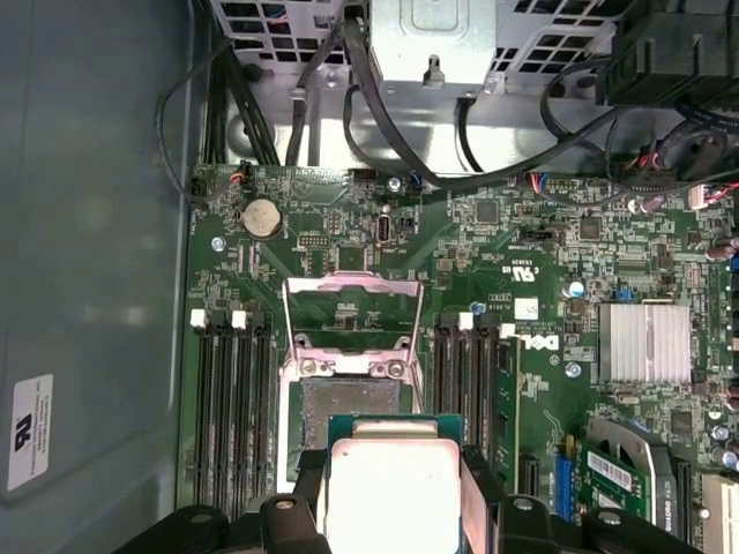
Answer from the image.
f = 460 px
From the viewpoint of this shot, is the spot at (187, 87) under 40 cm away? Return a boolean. true
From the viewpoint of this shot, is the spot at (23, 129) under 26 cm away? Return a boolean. true
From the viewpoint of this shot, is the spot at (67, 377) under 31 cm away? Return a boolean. true
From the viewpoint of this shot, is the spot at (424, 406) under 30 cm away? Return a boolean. true
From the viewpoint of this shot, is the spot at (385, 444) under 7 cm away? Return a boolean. false
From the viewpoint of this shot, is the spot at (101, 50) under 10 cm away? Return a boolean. false
